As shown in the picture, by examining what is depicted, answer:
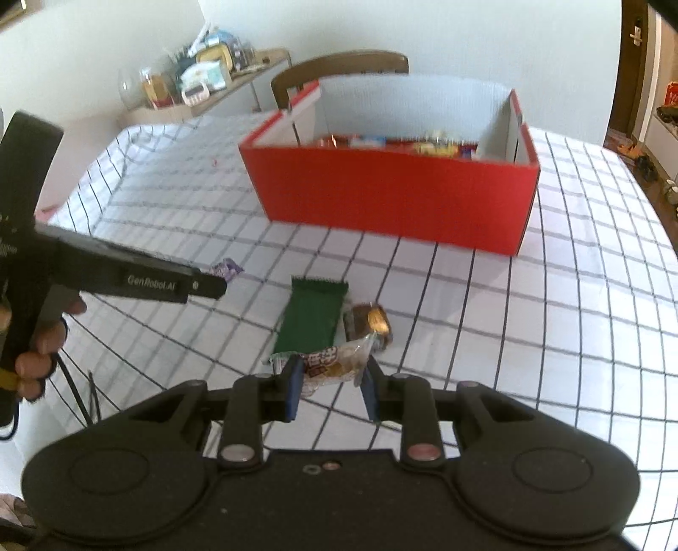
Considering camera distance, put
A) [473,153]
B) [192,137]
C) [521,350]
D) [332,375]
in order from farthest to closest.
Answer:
[192,137], [473,153], [521,350], [332,375]

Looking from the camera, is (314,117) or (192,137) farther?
(192,137)

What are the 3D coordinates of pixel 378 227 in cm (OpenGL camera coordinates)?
(4.6, 6.3, -31.4)

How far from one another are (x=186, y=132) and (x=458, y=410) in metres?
0.82

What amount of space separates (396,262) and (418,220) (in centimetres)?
4.6

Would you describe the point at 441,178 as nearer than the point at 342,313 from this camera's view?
Yes

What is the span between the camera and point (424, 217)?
0.28m

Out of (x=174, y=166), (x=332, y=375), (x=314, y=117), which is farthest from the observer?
(x=174, y=166)

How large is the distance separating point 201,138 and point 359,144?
46.4 cm

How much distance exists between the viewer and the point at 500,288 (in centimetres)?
25.9

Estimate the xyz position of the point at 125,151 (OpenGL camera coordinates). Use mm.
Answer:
(-533, 353, -625)

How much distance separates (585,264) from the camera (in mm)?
252

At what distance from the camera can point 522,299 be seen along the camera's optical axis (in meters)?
0.25

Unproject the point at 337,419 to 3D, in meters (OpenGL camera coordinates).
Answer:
(0.003, -0.096, -0.220)

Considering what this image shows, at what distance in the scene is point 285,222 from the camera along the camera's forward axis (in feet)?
1.19

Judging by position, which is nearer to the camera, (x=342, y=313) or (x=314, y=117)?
(x=342, y=313)

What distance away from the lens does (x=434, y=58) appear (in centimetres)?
86.5

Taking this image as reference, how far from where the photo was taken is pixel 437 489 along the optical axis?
46 mm

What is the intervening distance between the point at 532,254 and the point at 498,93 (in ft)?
0.72

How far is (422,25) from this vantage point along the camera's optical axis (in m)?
0.77

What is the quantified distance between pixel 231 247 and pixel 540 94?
1.18m

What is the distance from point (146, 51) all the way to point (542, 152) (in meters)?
1.21

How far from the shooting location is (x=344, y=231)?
0.34m
